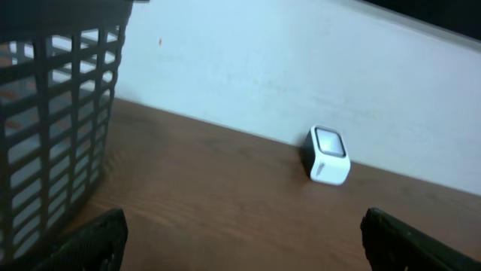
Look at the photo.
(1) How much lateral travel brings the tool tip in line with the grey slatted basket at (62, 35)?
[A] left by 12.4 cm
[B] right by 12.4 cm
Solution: A
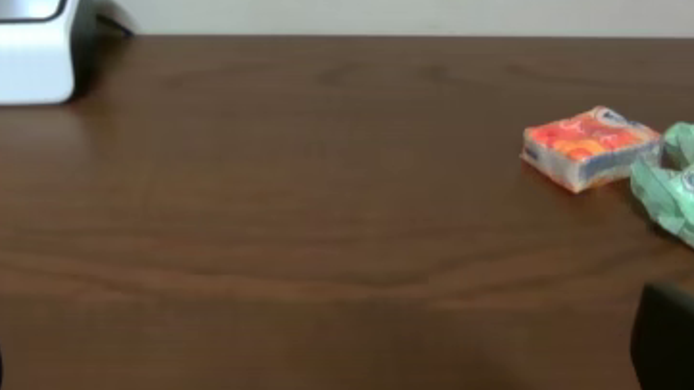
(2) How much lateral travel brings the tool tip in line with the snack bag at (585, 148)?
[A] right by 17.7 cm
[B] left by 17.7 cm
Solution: A
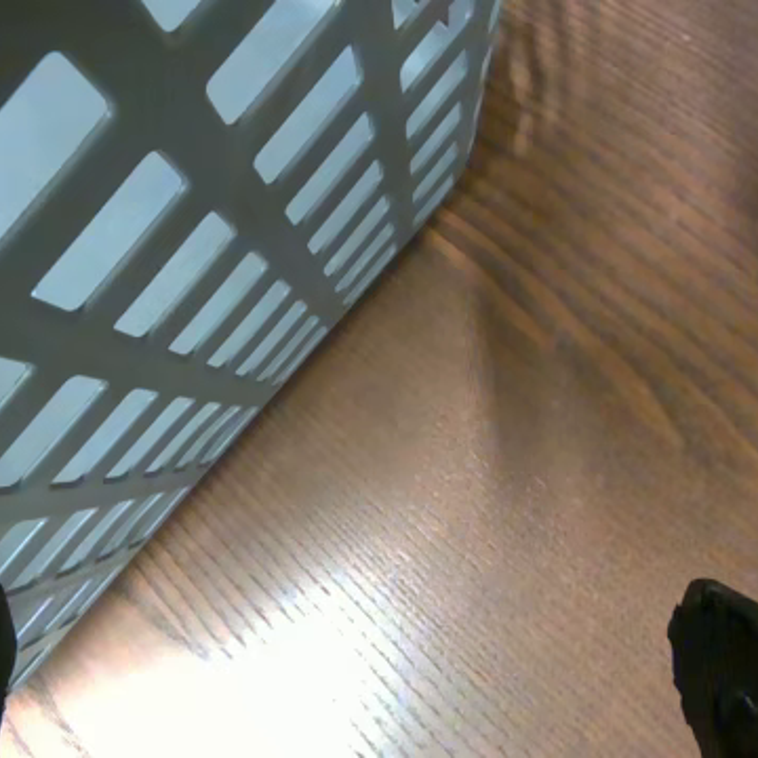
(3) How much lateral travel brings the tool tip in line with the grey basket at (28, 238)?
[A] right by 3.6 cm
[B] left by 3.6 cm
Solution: B
